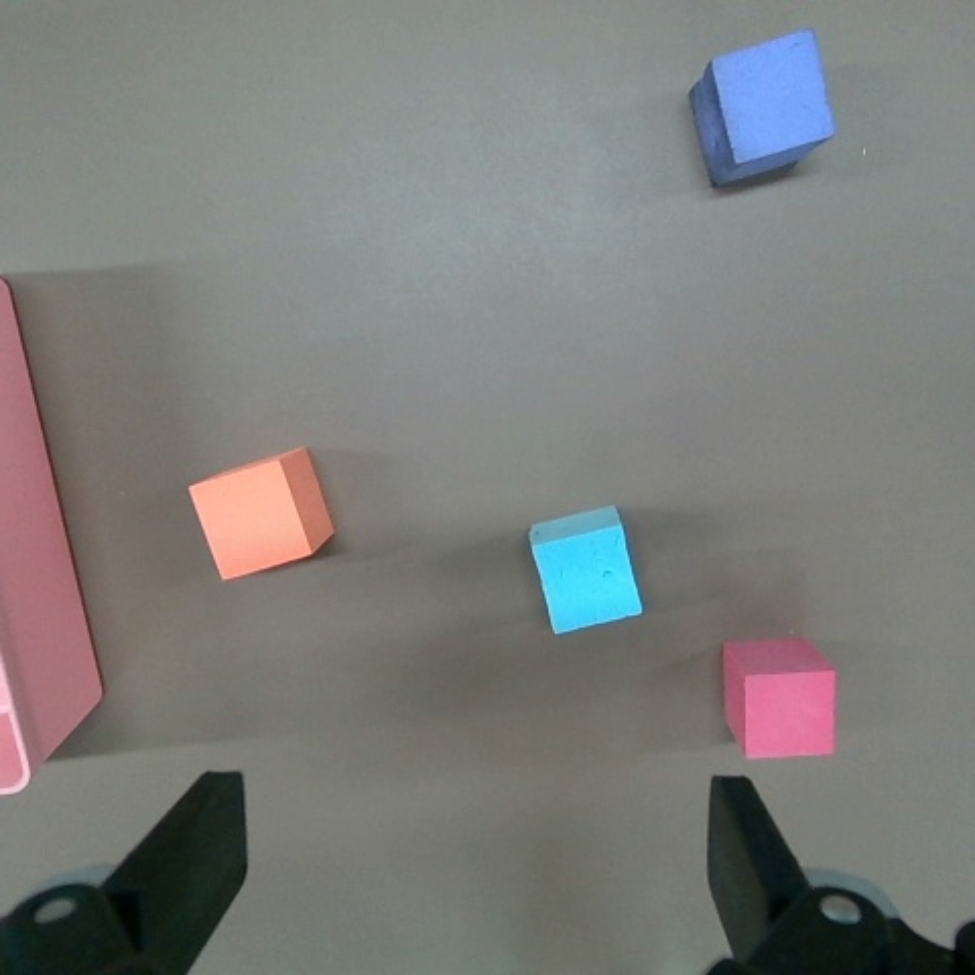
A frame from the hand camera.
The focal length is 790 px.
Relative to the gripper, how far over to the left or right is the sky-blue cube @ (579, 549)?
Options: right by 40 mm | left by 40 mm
right by 40 mm
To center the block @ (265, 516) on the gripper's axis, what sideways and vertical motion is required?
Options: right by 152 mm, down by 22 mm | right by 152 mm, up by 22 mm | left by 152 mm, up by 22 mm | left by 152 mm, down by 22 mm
left by 152 mm, up by 22 mm
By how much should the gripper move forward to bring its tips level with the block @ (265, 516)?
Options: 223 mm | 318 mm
318 mm
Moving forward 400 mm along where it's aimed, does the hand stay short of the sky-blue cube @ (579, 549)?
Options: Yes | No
No
